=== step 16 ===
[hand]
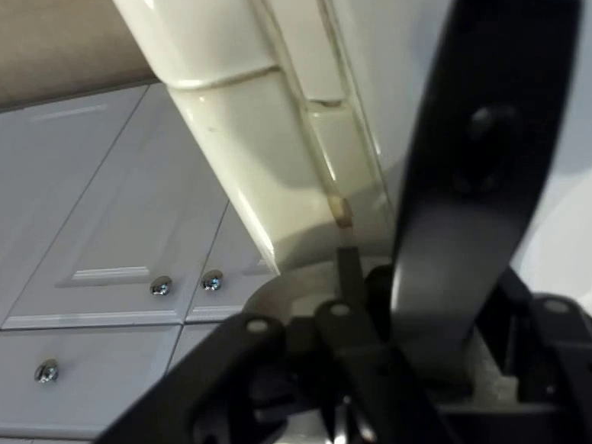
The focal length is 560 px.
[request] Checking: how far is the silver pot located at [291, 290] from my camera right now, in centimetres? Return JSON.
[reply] {"result_cm": 17.8}
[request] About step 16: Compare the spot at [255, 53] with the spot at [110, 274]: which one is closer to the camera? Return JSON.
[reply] {"result": "spot at [255, 53]"}
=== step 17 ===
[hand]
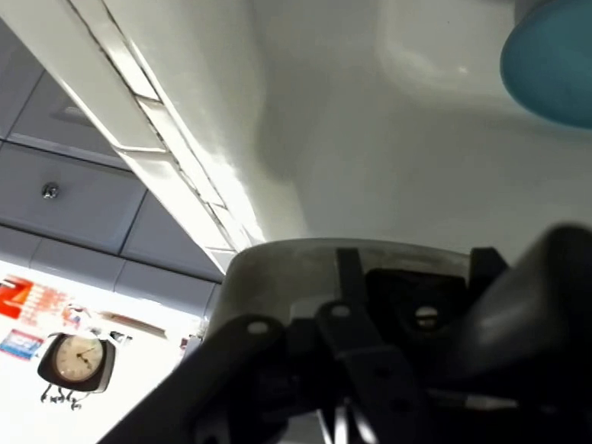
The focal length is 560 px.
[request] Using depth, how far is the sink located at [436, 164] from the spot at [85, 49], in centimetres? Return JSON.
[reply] {"result_cm": 30.6}
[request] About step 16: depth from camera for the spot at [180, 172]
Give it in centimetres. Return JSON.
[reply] {"result_cm": 94.1}
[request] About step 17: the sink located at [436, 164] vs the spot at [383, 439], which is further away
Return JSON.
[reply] {"result": "sink located at [436, 164]"}
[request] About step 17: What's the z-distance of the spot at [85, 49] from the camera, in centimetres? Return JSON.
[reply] {"result_cm": 20.9}
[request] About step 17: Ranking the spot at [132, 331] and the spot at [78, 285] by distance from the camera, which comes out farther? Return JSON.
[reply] {"result": "spot at [132, 331]"}
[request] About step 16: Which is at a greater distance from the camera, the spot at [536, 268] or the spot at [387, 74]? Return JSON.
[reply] {"result": "spot at [536, 268]"}
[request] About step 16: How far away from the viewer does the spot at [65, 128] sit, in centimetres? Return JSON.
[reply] {"result_cm": 121.1}
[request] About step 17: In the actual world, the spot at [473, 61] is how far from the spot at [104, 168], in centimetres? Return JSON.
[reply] {"result_cm": 72.4}
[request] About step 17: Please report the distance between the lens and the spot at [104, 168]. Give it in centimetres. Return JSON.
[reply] {"result_cm": 98.1}
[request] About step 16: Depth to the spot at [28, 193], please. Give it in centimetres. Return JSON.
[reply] {"result_cm": 105.7}
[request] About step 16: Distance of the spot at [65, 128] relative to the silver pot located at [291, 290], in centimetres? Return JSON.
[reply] {"result_cm": 116.4}
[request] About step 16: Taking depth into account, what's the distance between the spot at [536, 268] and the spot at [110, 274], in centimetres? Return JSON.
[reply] {"result_cm": 57.5}
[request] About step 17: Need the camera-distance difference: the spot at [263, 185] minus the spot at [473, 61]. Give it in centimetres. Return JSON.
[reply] {"result_cm": -12.2}
